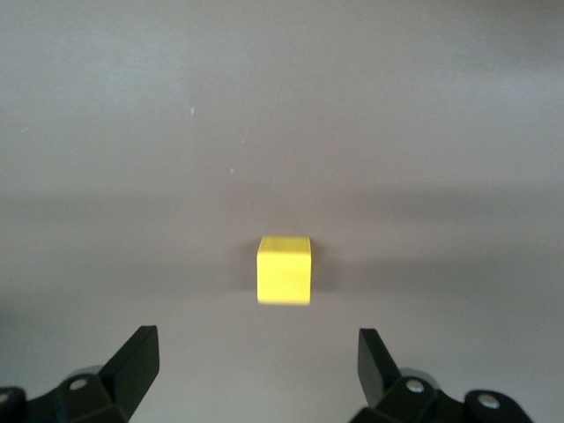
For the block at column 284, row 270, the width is 5 cm.
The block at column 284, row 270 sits 31 cm from the camera.
